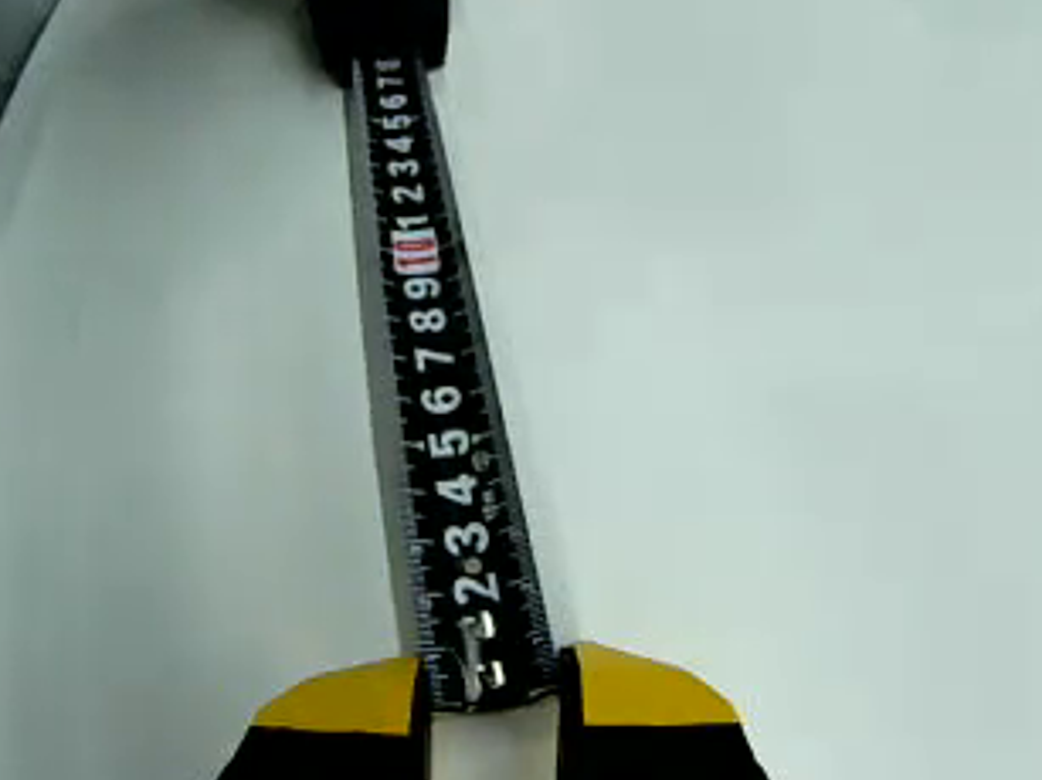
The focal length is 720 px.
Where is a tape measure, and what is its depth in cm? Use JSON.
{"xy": [483, 642], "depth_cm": 11.7}
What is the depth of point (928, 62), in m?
0.216
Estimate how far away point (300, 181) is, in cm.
20.5
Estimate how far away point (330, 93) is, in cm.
22.9
